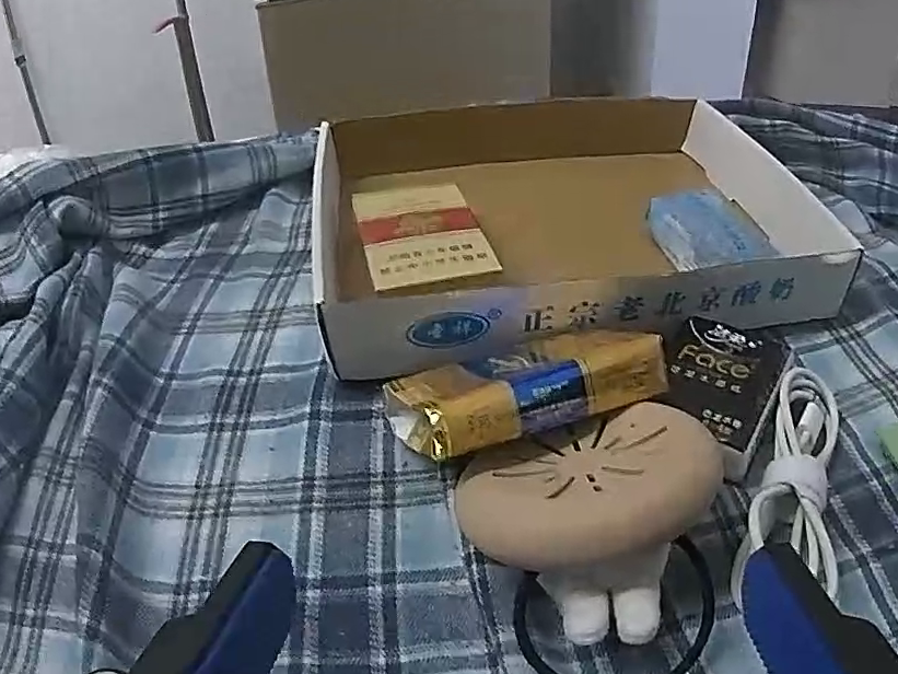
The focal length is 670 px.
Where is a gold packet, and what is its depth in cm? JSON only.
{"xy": [450, 413], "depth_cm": 19.5}
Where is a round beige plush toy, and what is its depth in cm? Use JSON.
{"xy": [589, 507], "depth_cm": 17.0}
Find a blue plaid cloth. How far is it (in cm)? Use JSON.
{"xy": [18, 457], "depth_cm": 21.0}
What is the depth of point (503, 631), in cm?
18.6
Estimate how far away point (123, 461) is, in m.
0.220
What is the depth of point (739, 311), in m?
0.282
